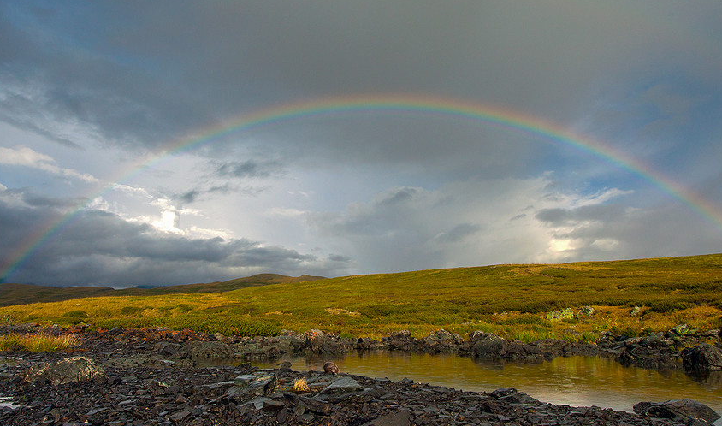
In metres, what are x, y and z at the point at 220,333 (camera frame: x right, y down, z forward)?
(-14.57, 12.48, 47.84)

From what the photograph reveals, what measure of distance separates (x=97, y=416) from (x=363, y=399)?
26.9 ft

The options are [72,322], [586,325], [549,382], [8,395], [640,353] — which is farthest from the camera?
[72,322]

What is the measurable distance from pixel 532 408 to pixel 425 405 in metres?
3.27

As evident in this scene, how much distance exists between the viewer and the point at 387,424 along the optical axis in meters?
11.7

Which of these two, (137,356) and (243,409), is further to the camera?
(137,356)

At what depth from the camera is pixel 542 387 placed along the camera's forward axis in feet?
65.9

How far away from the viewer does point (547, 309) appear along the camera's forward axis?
54.8 m

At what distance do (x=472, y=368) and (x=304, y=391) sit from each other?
13.4 metres

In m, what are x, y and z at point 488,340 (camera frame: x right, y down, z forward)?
(8.87, 8.99, 33.64)

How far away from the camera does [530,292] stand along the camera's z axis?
72404 mm

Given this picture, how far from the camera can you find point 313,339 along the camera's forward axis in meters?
39.9

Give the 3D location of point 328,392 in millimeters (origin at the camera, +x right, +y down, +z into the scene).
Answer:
(-1169, 6183, 16157)

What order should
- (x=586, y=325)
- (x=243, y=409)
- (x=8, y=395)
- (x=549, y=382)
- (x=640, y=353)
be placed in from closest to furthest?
(x=243, y=409)
(x=8, y=395)
(x=549, y=382)
(x=640, y=353)
(x=586, y=325)

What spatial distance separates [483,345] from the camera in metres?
33.1

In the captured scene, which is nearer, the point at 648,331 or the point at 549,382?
the point at 549,382

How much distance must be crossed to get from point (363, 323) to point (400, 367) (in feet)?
87.0

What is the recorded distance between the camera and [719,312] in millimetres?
42767

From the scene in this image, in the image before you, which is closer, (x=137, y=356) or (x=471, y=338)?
(x=137, y=356)

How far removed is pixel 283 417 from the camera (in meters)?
13.1

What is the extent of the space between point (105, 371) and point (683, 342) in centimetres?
3705

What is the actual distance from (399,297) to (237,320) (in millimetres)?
32209

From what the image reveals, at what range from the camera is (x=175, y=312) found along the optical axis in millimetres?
72037
